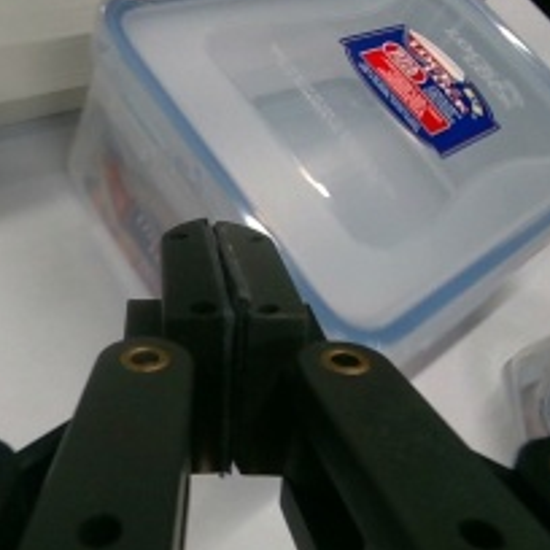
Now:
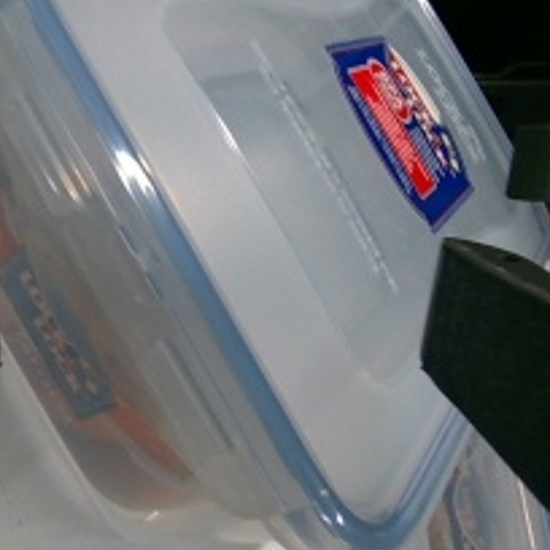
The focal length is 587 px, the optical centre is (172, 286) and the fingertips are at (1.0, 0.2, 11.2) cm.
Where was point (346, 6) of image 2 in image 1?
[367, 8]
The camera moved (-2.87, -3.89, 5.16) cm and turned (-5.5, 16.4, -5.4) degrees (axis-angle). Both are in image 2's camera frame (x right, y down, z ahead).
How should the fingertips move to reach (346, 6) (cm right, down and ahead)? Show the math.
Match in image 1: (367, 8)
Lens distortion: small
Corrected for the turn = (367, 8) rotated by (5.5, -16.4, 5.4) degrees = (225, -34)
Disparity in x = 225 − 346 = -121 px
Pixels from centre = 225 − 172 = 53 px
Depth = (focal length × move right − pixels from centre × move ahead) / disparity = (587 × (-2.87) − 53 × 5.16) / (-121) = (-1684.69 − 273.48) / (-121) = -1958.17 / (-121) = 16.2 cm
Right of the camera = (x − centre x) × depth / focal length = (346 − 172) × 16.2 / 587 = 4.8 cm
Down from the camera = (y − centre y) × depth / focal length = (6 − 286) × 16.2 / 587 = -7.7 cm
Offset = (right, down, depth) − fingertips = (4.8, -7.7, 16.2) − (1.0, 0.2, 11.2) = (3.8, -7.9, 5.0) cm
Between the fingers? no
